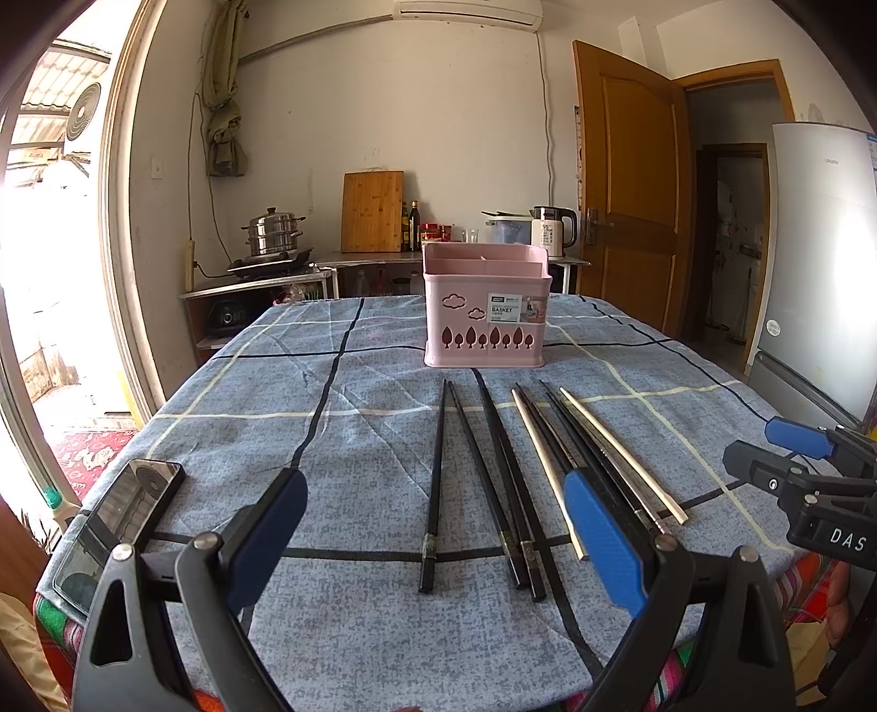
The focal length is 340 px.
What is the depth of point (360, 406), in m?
0.311
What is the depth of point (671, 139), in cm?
113.2
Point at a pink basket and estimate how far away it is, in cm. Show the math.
Location: (485, 292)
Opposite edges: (426, 305), (546, 305)
Size in the image = 546 - 426 = 120 px
Real size ~ 13.6 cm
Depth = focal length * real size / size in the image = 340 * 13.6 / 120 = 38.5 cm
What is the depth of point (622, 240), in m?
1.391
